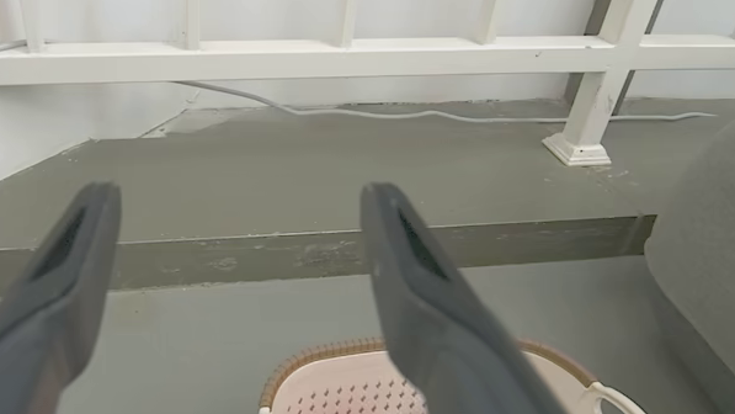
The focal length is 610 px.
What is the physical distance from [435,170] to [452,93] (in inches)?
9.89

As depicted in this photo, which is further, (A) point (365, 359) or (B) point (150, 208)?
(B) point (150, 208)

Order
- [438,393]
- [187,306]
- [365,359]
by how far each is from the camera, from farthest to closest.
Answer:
[187,306] > [365,359] > [438,393]

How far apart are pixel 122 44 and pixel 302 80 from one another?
0.367 meters

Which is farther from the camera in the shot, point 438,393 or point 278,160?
point 278,160

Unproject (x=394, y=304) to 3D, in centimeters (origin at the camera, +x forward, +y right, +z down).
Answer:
(9.1, 0.4, 1.4)

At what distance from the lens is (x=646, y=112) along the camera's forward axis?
1.165 meters

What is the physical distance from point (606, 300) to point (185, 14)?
0.634 m

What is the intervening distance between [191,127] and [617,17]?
0.617 metres

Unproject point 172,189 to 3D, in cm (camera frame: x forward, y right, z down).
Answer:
(77.4, -25.6, -2.3)

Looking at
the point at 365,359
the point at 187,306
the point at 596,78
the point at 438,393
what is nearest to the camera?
the point at 438,393

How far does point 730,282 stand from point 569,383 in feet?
0.667

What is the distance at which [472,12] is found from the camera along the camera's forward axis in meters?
1.076

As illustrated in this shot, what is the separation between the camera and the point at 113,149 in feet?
2.717

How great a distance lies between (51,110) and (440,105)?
646 millimetres

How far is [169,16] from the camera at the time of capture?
0.892m

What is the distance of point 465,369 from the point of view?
7.7 cm

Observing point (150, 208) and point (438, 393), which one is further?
point (150, 208)

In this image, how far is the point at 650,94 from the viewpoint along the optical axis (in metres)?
1.214

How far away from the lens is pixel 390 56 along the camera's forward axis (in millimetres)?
780

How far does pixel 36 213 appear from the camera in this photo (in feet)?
2.238

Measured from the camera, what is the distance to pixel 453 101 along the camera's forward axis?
1.098 meters

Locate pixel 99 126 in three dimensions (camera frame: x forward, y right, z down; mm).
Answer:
(849, -402, -122)
